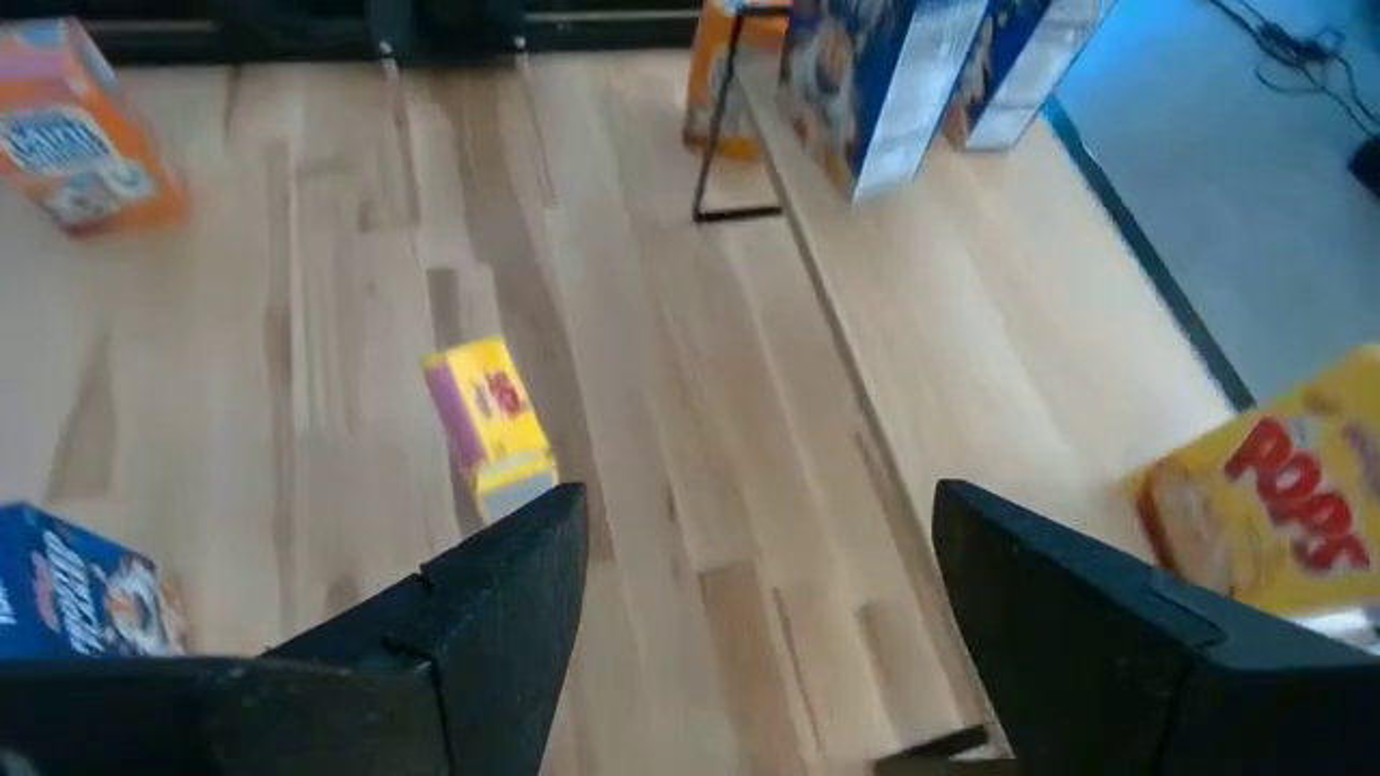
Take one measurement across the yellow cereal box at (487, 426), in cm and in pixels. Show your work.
Physical size: about 3.8 cm
Opposite edges: (451, 442), (530, 408)
Apparent size = sqrt((530 - 451)^2 + (442 - 408)^2) = 86 px
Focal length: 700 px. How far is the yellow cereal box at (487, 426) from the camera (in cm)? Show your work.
Distance from the camera = focal length * physical size / apparent size = 700 * 3.8 / 86 = 30.9 cm
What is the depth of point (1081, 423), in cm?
34.3
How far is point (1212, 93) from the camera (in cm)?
225.8
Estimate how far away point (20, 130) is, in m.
0.392
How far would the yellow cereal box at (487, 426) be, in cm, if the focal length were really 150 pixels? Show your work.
Distance from the camera = focal length * physical size / apparent size = 150 * 3.8 / 86 = 6.6 cm
